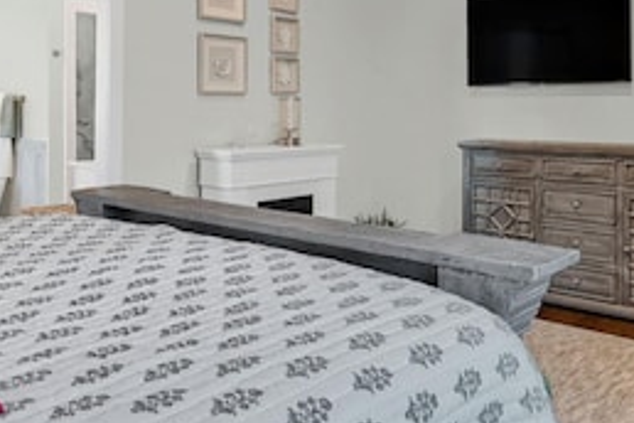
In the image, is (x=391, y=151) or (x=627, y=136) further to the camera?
(x=391, y=151)

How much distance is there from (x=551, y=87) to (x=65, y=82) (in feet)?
13.7

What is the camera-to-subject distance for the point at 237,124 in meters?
4.65

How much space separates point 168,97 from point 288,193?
1042 mm

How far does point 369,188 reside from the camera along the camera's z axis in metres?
5.65

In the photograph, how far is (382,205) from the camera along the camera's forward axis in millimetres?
5658

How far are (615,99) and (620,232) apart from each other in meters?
0.90

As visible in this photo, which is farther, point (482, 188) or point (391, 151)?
point (391, 151)

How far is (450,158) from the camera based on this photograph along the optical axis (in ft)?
17.1

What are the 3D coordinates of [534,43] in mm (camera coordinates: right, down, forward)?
(1475, -1149, 4555)

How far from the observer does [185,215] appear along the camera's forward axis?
93.6 inches

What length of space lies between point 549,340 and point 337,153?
6.63 ft

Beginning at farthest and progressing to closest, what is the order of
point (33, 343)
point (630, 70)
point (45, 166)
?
point (45, 166) → point (630, 70) → point (33, 343)

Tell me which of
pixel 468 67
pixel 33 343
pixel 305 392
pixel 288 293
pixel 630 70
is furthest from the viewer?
pixel 468 67

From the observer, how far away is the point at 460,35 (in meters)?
5.02

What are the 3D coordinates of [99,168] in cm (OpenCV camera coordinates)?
(-123, -27, 406)

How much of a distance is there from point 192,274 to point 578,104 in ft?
11.5

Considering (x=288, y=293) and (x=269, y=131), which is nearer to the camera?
(x=288, y=293)

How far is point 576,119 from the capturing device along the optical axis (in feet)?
14.8

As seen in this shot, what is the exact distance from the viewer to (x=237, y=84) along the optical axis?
458 centimetres

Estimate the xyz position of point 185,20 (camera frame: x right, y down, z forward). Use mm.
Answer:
(-814, -1201, 4268)

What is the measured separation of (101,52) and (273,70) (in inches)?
49.4

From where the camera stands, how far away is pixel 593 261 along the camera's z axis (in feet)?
13.4
